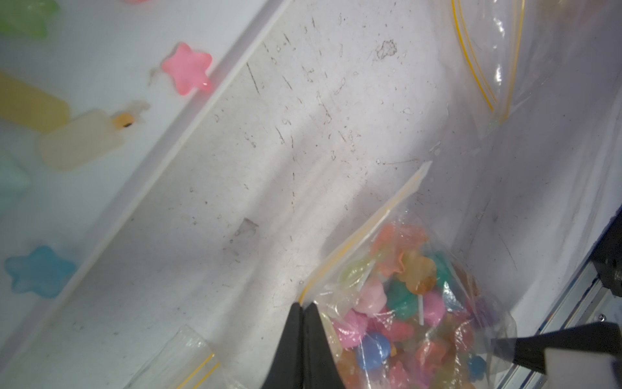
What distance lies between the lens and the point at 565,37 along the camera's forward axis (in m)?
0.175

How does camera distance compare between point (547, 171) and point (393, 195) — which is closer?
point (393, 195)

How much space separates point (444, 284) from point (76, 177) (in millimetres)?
217

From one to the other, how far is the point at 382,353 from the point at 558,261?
0.684ft

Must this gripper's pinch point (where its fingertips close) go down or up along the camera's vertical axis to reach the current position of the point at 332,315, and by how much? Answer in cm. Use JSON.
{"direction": "down", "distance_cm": 2.1}

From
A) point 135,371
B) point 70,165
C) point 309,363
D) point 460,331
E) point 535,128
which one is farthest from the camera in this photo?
point 535,128

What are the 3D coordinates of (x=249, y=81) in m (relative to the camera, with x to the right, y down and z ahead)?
(-0.029, -0.053, 0.113)

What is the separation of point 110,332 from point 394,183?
0.175m

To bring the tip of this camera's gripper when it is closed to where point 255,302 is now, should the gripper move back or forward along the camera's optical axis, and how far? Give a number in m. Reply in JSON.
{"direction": "forward", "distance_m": 0.032}

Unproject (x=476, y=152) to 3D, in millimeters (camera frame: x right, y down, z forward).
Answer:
(127, -27, 162)

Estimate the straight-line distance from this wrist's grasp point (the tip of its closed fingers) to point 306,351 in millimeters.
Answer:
26

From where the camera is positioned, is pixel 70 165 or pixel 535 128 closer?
pixel 70 165

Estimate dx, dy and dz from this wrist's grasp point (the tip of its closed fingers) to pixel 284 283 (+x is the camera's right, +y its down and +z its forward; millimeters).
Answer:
(-13, 1, 36)

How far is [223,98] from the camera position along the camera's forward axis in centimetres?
11.1

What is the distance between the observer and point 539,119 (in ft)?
0.581

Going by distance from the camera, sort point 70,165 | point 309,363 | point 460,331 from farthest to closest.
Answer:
point 460,331
point 70,165
point 309,363

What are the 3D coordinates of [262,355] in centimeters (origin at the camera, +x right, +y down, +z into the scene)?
(-2.7, 9.3, 13.3)

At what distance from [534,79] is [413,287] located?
18.0cm

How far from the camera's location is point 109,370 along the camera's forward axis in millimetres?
110

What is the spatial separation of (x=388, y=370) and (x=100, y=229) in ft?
0.585

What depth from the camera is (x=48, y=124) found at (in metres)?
0.089

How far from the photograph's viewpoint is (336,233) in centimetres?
13.7

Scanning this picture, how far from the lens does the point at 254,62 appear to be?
0.112 metres

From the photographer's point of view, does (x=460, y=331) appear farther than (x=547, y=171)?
No

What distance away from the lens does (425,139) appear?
0.148m

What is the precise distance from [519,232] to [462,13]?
16.8 cm

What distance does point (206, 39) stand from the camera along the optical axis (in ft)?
0.336
